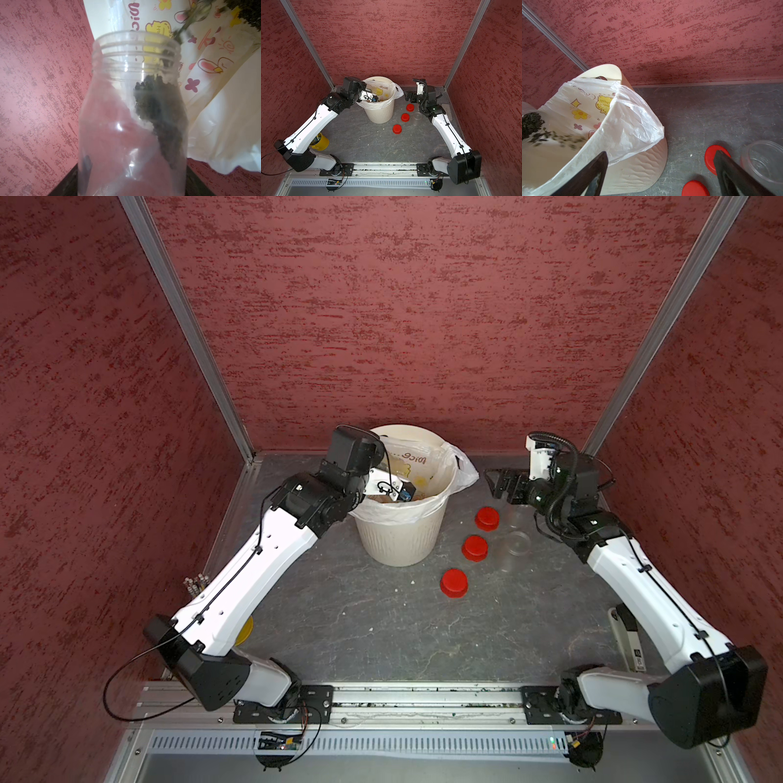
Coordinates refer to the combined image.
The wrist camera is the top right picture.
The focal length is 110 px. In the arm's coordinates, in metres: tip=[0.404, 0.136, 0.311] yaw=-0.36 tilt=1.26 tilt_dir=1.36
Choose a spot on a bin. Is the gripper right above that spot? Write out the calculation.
Bin: at (641, 170)
Where the gripper would land: (703, 191)
Offset right in the picture ~ -0.115 m
Offset up in the picture ~ 0.029 m
Picture right, in the arm's axes = (cos(yaw), sin(yaw)) = (cos(-0.36), sin(-0.36)) = (0.936, -0.352)
Picture up, in the arm's axes = (-sin(yaw), cos(yaw)) = (0.352, 0.936)
Move = offset right * picture right + offset up * picture up = -0.115 * (0.936, -0.352) + 0.029 * (0.352, 0.936) = (-0.097, 0.068) m
New position = tip + move = (0.404, 0.136) + (-0.097, 0.068) = (0.307, 0.204) m
Length of the move = sqrt((-0.097)**2 + 0.068**2) = 0.118 m
Lined up (within 0.02 m)? 0.118 >= 0.02, so no
